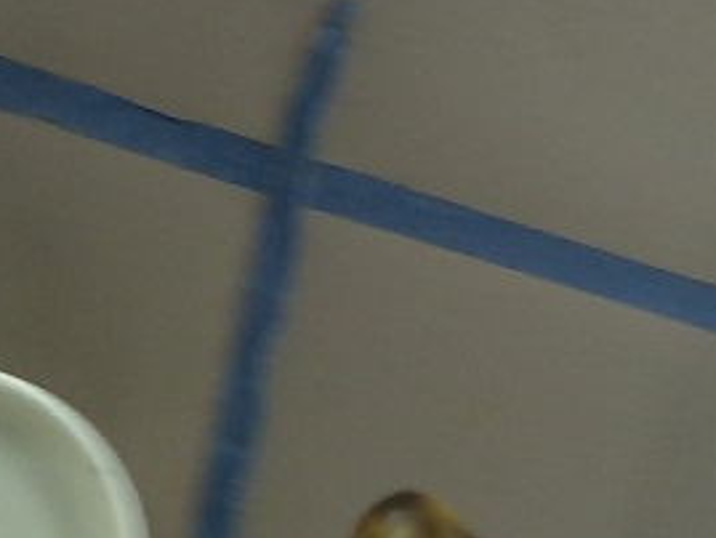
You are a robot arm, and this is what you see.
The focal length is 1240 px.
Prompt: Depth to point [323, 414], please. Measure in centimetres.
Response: 25.8cm

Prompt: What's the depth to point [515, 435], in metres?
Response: 0.269m

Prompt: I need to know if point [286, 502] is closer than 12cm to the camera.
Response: No

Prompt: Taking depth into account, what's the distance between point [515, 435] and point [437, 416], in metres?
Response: 0.018m

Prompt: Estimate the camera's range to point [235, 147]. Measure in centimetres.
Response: 25.6cm

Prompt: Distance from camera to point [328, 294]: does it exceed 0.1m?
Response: Yes

